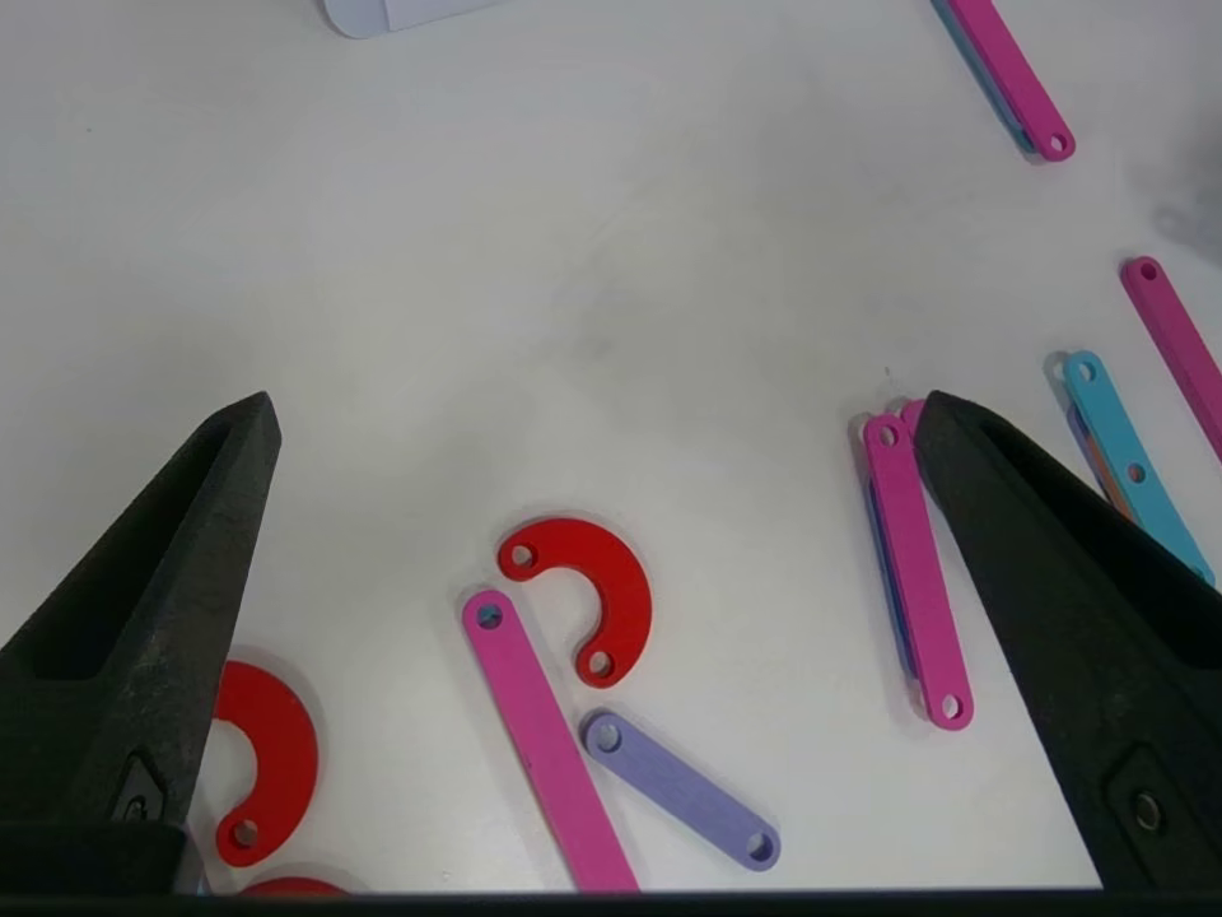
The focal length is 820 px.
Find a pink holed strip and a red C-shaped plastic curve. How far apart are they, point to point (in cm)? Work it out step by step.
Pink holed strip: at (541, 736), depth ≈ 29.8 cm
Red C-shaped plastic curve: at (259, 704), depth ≈ 28.4 cm
Offset across the image ≈ 10.0 cm
Depth offset = 29.8 - 28.4 = 1.4 cm
Total distance = √(offset across the image² + depth offset²) = √(10.0² + 1.4²) = 10.1 cm
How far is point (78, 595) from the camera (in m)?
0.084
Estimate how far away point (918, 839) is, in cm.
32.3
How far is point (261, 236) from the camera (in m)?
0.330
